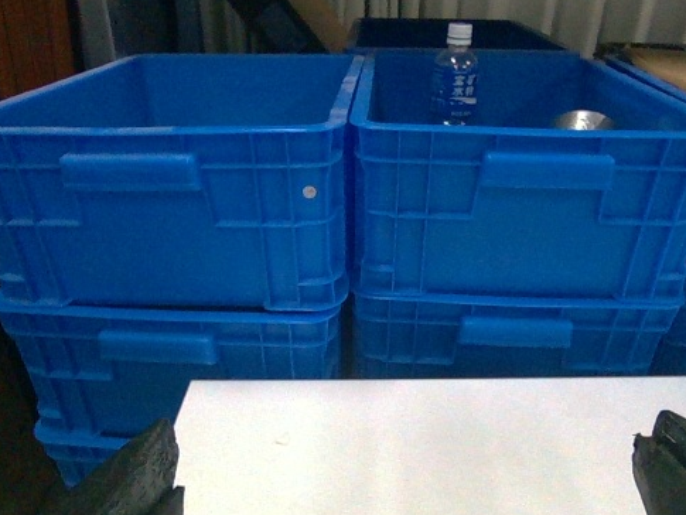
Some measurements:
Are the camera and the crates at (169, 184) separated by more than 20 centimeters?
yep

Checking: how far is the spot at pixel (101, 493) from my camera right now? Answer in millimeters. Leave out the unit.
80

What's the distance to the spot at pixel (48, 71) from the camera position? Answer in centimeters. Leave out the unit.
87.5

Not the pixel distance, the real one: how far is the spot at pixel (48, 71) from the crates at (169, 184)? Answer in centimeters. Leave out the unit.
57.6

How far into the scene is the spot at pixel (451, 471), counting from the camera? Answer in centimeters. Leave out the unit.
40.5

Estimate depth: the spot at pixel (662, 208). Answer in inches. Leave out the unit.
18.7

